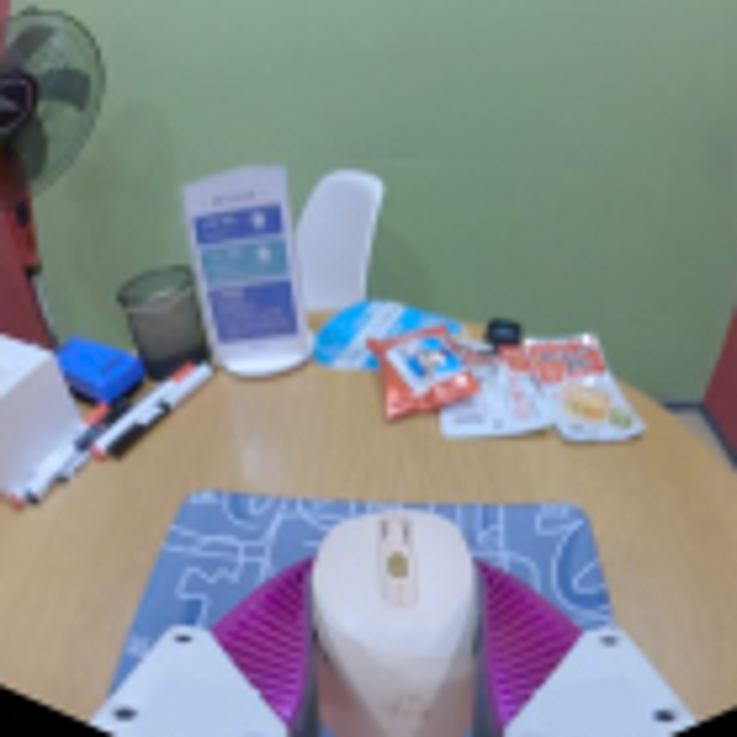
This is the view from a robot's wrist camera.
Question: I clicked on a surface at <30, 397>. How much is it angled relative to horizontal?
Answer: 87°

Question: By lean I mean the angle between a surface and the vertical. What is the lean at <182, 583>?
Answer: 89°

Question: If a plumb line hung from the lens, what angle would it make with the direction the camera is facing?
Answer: 55°

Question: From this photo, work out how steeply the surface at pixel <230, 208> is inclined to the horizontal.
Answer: 81°

